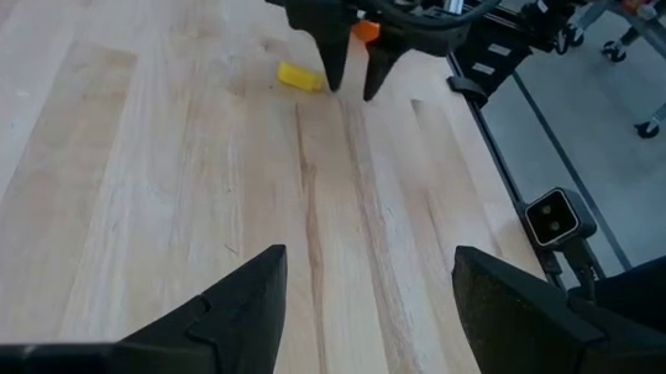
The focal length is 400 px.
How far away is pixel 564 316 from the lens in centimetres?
6.6

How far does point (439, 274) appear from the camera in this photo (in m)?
0.321

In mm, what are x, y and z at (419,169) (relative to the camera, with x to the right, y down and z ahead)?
(84, -17, 391)

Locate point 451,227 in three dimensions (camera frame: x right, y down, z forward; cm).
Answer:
(10.6, 3.7, 36.0)

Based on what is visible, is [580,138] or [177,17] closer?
[177,17]

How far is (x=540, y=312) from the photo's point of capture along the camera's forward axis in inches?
2.66

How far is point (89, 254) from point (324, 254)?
14.8cm

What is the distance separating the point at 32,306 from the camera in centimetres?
20.3

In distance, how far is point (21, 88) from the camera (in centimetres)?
27.6

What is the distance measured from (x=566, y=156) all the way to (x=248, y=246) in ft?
8.320

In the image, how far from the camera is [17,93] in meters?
0.272

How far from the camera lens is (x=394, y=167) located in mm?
379

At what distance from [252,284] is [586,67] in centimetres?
414.0

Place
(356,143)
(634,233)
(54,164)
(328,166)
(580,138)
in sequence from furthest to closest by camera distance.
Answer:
(580,138) → (634,233) → (356,143) → (328,166) → (54,164)

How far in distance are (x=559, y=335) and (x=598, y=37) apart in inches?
177.83

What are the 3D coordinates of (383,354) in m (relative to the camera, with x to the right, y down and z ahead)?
(0.033, 0.110, 0.262)

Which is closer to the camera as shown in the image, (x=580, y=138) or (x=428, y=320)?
(x=428, y=320)

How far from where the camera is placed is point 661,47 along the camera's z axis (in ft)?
10.535

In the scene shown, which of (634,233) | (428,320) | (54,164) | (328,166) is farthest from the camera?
(634,233)

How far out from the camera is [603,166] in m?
2.455

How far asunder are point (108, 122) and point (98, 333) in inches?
5.99

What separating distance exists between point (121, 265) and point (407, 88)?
0.360 m

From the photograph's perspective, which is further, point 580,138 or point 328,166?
point 580,138
